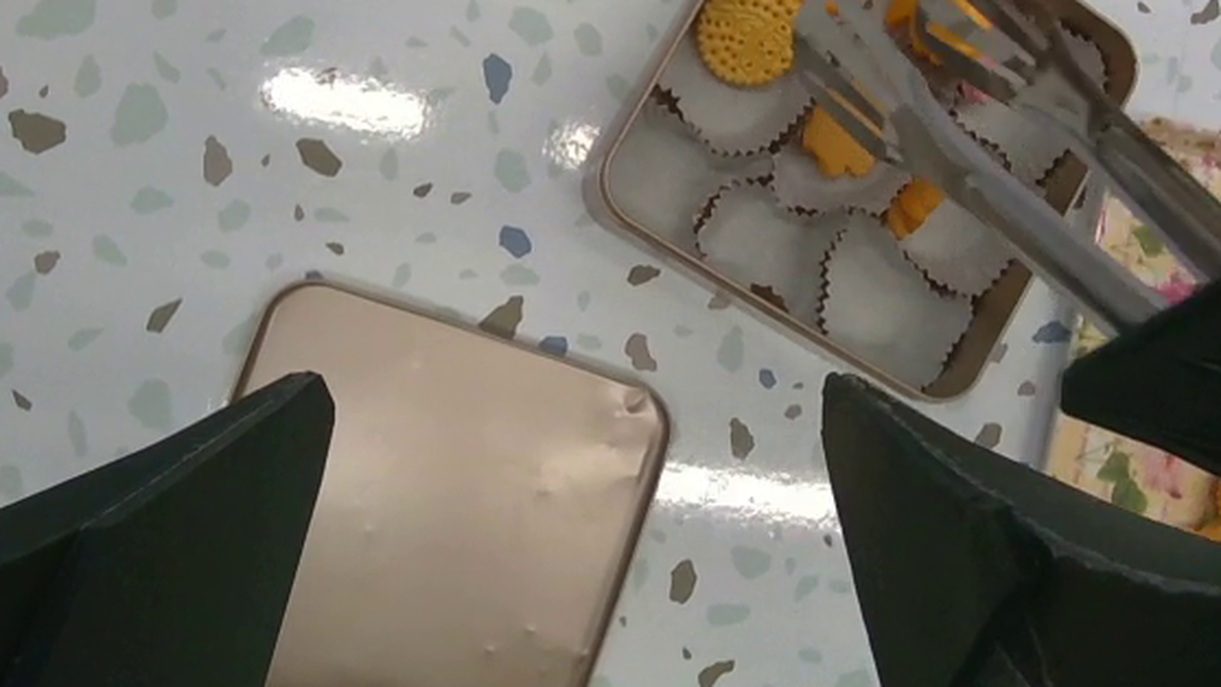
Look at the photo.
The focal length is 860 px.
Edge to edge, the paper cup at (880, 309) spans 1.9in.
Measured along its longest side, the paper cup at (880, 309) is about 2.7in.
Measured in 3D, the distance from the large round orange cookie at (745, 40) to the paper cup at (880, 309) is 5.5in.
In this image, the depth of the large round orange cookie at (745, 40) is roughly 14.8in.
